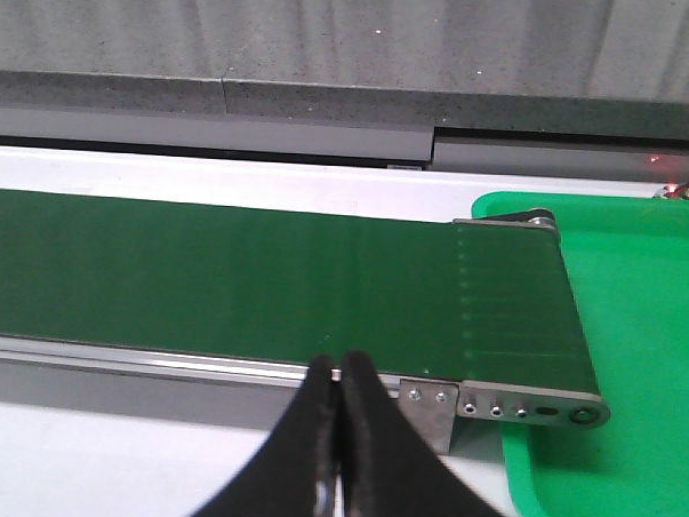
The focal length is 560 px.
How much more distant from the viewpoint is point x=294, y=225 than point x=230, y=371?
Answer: approximately 0.093 m
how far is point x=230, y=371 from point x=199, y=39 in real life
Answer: approximately 0.465 m
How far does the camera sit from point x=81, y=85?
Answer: approximately 0.584 m
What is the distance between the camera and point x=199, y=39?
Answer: approximately 0.656 m
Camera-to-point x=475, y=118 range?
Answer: approximately 0.568 m
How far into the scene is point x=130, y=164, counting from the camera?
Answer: approximately 0.625 m
